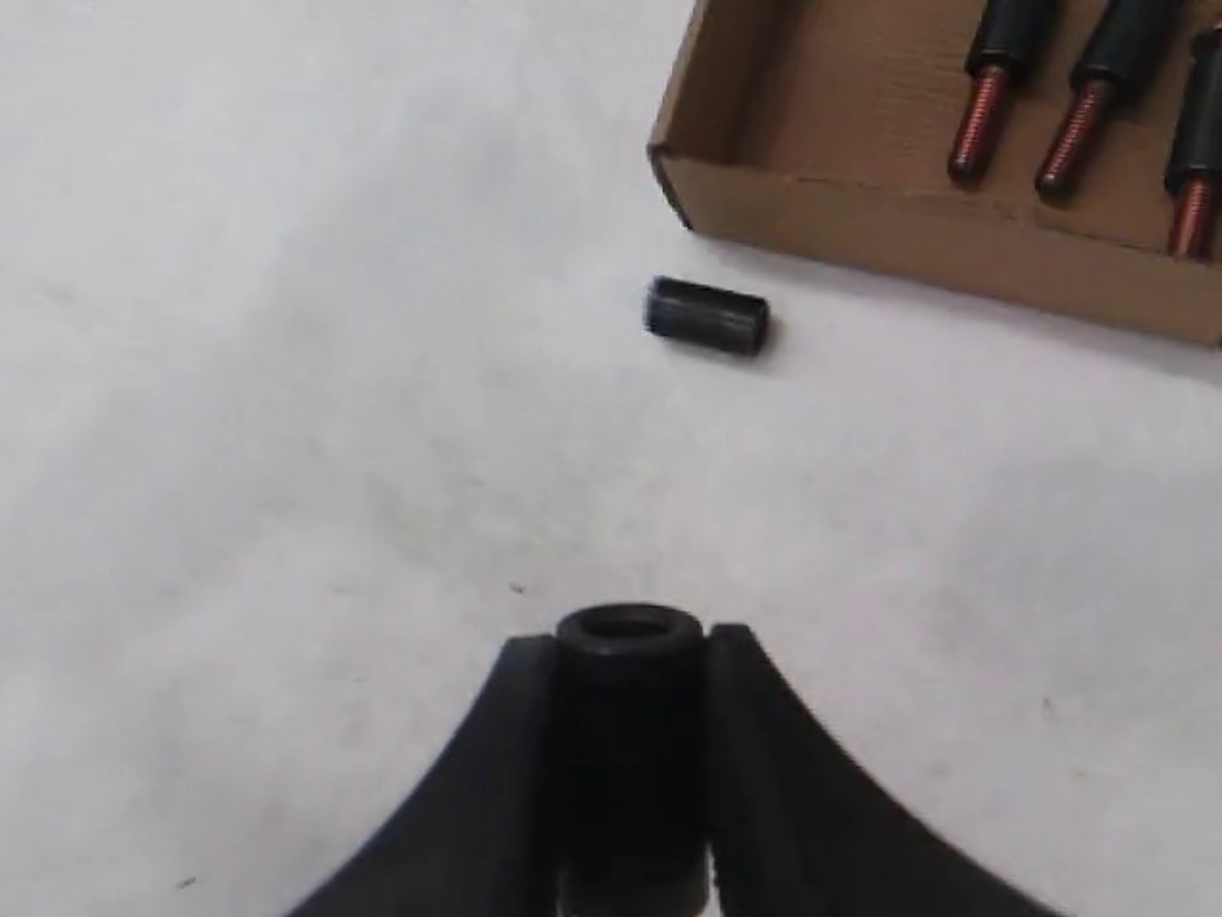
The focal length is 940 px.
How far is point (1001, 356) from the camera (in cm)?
26.3
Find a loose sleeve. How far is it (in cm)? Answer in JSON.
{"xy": [707, 316], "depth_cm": 27.9}
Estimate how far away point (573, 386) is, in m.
0.30
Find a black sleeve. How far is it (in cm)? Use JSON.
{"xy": [631, 640], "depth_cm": 10.3}
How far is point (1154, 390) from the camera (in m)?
0.25
